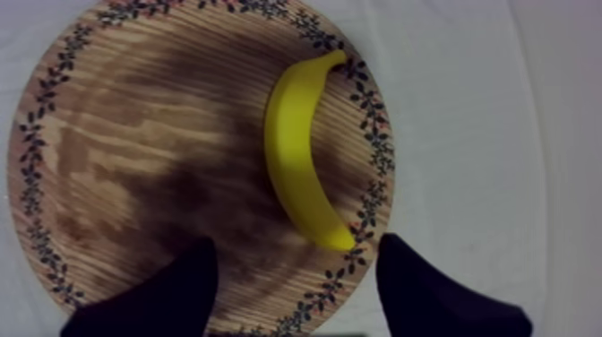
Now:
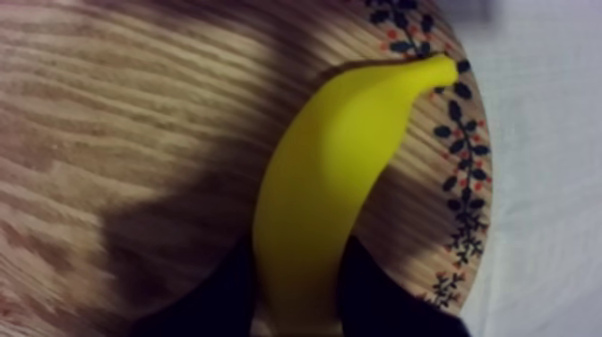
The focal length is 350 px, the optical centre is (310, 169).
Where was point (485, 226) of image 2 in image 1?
[391, 150]
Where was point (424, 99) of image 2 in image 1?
[341, 80]
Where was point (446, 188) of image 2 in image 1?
[362, 127]
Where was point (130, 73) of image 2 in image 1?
[196, 72]
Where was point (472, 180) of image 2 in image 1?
[377, 123]
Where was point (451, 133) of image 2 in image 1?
[360, 98]
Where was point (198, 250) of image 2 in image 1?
[229, 169]
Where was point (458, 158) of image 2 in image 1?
[366, 111]
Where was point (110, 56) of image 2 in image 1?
[185, 63]
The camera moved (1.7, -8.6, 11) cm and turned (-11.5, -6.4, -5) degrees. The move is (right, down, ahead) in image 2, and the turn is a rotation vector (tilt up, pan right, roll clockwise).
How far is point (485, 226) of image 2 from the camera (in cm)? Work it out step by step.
In image 1: (391, 150)
Lens distortion: too large to triangulate
Depth by eye: about 14.2 cm
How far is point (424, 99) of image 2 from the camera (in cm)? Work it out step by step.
In image 1: (341, 80)
Lens distortion: small
With the camera's turn undone = (341, 80) rotated by (11.5, 6.4, 5) degrees = (397, 3)
Parallax in y = 3 - 99 = -96 px
Pixels from centre = 3 - 169 = -166 px
Depth = (focal length * move down - pixels from centre * move ahead) / parallax = (350 * (-8.6) - (-166) * 11) / (-96) = (-3010 - (-1826)) / (-96) = -1184 / (-96) = 12.3 cm
